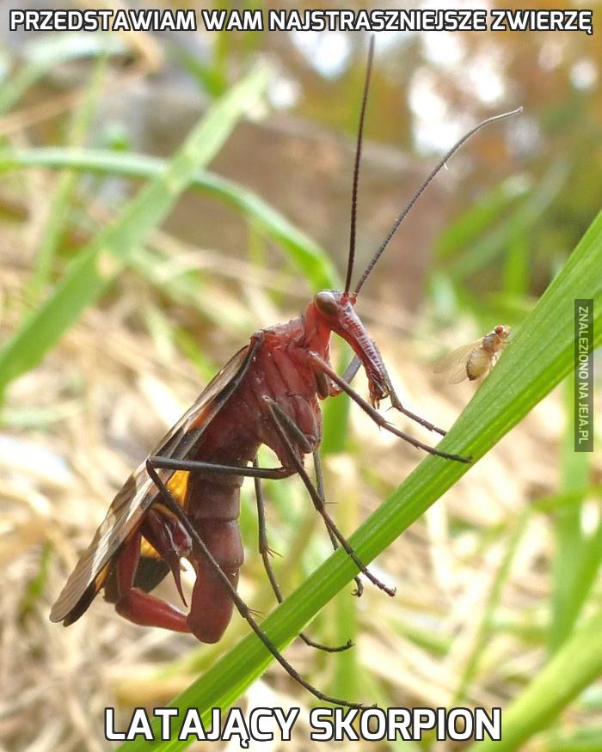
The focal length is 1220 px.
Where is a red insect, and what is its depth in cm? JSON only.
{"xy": [225, 454], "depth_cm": 4.7}
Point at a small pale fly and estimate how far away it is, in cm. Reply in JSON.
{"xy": [475, 357], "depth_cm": 4.2}
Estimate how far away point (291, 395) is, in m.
0.05
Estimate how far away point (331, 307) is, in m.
0.04
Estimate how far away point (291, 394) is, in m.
0.05
